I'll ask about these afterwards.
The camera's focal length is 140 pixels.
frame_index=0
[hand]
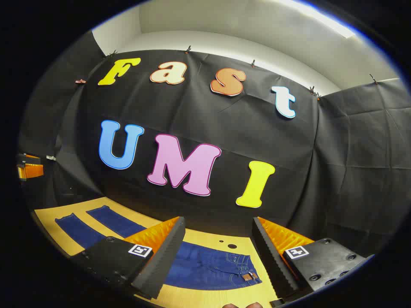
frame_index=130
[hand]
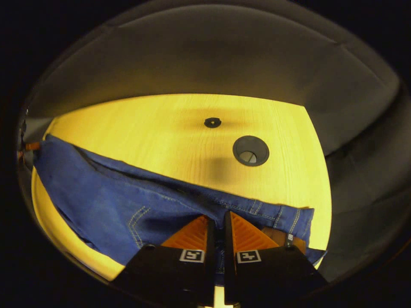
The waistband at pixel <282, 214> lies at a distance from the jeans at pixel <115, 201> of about 9.1 inches.
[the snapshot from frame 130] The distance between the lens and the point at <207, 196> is 6.8 inches.
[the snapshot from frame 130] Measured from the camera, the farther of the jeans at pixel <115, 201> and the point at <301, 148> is the point at <301, 148>.
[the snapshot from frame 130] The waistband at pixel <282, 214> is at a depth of 5.4 inches.
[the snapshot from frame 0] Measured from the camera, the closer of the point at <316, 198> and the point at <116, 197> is the point at <316, 198>.
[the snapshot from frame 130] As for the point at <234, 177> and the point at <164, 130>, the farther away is the point at <164, 130>.
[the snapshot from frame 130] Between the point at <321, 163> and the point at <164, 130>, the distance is 12.4 inches.
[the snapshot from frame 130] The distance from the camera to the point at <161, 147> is 8.9 inches.
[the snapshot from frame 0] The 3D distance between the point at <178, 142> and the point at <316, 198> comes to 35.7 inches.
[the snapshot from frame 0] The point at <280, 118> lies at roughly 28.3 inches from the camera.
